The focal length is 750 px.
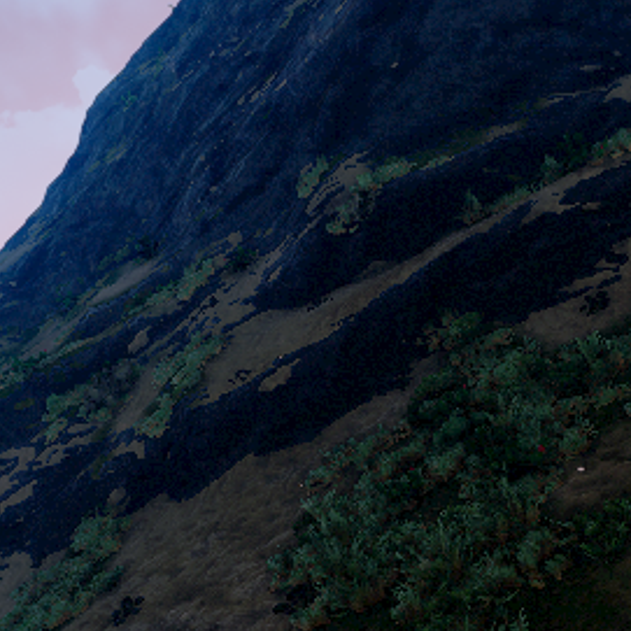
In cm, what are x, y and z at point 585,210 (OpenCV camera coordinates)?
(403, -152, 1113)

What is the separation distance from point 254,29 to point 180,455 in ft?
70.1

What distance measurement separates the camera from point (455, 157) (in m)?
15.0

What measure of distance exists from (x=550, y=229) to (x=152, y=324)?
1050 centimetres

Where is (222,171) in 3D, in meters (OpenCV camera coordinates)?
(-2.41, -3.76, 22.80)

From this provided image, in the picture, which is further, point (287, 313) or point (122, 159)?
point (122, 159)

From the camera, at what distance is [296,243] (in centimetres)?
1619

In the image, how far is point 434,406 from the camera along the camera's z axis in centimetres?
892

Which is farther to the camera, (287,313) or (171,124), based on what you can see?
(171,124)

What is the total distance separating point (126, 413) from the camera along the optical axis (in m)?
15.8

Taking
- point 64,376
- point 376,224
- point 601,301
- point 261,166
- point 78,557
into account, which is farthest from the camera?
point 261,166

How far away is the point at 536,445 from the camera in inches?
244

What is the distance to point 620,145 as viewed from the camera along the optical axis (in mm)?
11896

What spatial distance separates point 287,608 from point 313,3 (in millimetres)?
22334

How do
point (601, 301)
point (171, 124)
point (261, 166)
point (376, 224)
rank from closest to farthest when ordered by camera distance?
point (601, 301) → point (376, 224) → point (261, 166) → point (171, 124)

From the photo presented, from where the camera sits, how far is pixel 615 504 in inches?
184

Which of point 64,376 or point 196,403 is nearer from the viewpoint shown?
point 196,403

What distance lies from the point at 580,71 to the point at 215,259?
367 inches

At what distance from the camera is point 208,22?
34.9 m

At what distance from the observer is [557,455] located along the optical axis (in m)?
6.13

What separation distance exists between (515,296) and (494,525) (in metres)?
5.92

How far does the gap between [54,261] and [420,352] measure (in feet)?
75.9

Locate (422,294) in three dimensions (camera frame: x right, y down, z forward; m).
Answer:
(1.70, -0.27, 11.81)
